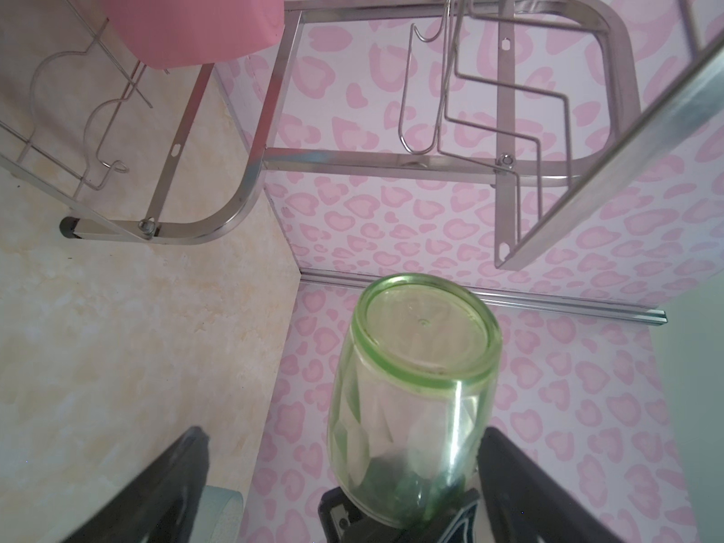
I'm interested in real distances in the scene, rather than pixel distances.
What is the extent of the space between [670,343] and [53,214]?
1.154 m

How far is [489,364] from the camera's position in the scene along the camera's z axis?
4.74 inches

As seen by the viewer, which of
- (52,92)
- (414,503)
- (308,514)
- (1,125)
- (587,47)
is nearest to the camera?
(414,503)

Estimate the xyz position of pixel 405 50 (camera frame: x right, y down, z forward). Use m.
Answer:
(0.053, -0.260, 0.387)

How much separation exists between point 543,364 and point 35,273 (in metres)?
0.952

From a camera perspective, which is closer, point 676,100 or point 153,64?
point 676,100

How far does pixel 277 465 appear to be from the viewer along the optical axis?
2.360 feet

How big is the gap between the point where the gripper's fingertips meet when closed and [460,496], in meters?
0.087

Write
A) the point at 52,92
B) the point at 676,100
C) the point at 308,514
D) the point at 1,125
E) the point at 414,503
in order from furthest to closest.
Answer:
1. the point at 308,514
2. the point at 52,92
3. the point at 1,125
4. the point at 414,503
5. the point at 676,100

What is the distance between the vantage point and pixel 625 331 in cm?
84.1

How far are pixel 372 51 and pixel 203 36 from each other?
9.89 inches

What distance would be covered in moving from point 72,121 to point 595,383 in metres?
1.048

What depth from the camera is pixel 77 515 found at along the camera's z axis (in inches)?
10.05

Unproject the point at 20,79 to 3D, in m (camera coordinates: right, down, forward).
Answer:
(-0.231, -0.121, 0.187)

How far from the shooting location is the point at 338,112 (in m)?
0.465

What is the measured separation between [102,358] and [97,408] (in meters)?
0.044

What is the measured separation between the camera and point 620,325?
0.848m

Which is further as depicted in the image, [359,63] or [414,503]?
[359,63]

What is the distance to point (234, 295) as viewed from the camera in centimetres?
49.8

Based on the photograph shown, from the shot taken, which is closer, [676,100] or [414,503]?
[676,100]

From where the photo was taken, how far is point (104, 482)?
0.919 feet

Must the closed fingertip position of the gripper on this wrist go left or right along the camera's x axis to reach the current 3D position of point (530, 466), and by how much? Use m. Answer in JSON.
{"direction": "right", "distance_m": 0.049}

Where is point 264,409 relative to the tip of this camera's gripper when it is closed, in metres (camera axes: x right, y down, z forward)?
(-0.218, 0.244, 0.587)

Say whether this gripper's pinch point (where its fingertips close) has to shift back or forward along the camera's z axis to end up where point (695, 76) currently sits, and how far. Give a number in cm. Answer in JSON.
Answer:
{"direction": "back", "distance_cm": 2.2}

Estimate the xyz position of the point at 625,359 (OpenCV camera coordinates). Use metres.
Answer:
(0.655, 0.207, 0.813)

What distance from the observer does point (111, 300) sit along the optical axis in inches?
10.63

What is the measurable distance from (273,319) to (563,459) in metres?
0.726
